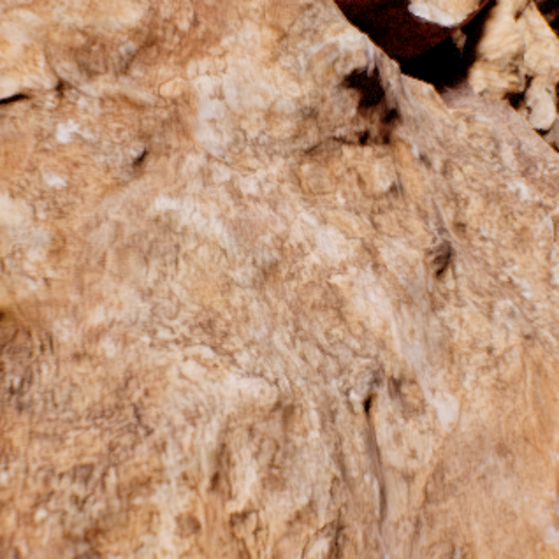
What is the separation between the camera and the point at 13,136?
51.9ft

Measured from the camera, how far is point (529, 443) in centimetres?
2178

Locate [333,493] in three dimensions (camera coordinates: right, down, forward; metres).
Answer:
(1.40, 5.55, 15.19)

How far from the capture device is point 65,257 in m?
15.3

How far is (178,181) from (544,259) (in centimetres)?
2061

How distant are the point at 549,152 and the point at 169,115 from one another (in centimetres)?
3094

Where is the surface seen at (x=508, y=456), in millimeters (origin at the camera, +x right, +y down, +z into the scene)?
(8477, 6455, 21316)

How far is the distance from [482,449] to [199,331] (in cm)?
1174

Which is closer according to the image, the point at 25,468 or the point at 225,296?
the point at 25,468

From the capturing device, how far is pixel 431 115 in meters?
31.6

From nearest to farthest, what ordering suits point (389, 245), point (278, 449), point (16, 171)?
point (278, 449)
point (16, 171)
point (389, 245)

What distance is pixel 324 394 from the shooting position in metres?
16.8

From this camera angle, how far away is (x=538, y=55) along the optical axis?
45.3 meters

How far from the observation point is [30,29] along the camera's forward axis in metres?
16.7

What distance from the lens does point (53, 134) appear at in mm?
16592

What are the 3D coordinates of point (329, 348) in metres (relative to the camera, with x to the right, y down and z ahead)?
(1.61, 2.17, 18.27)

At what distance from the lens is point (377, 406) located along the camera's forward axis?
1836 centimetres

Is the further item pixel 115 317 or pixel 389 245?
pixel 389 245

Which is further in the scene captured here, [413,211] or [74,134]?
[413,211]

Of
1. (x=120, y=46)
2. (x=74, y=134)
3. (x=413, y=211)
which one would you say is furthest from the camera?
(x=413, y=211)

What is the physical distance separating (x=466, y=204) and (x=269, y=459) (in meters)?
19.3

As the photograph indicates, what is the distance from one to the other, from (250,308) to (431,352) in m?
8.16

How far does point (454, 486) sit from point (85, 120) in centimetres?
1720
